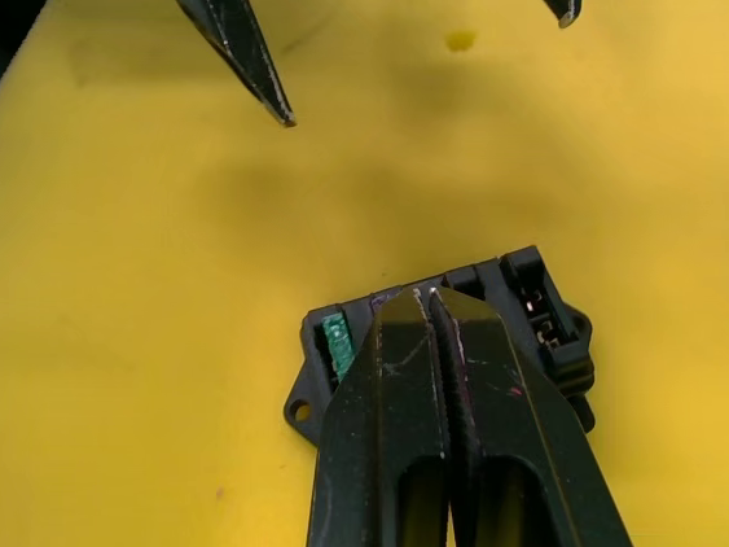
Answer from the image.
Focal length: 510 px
Which one's further back, pixel (314, 420) or pixel (336, 16)? Reply in plain English.
Pixel (336, 16) sits farther back.
Which one's further back, pixel (238, 371) or pixel (459, 348)? Reply in plain English.
Pixel (238, 371) sits farther back.
Which one's further back, pixel (312, 42) or pixel (453, 338)? Reply in plain English.
Pixel (312, 42) sits farther back.
